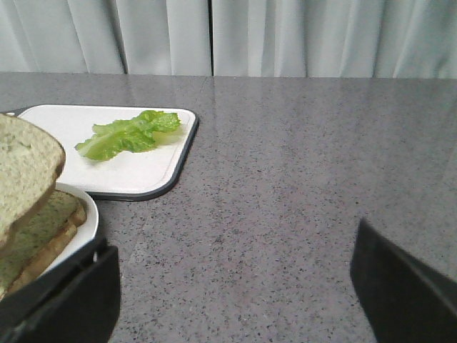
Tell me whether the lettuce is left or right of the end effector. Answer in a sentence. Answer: Pretty sure it's left.
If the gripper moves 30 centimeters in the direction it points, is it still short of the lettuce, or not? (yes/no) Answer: yes
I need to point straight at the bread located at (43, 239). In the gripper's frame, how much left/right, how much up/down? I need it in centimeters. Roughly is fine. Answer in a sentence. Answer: You'd move 17 centimeters left and 11 centimeters down.
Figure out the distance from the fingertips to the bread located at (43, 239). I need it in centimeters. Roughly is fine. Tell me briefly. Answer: 27 centimeters.
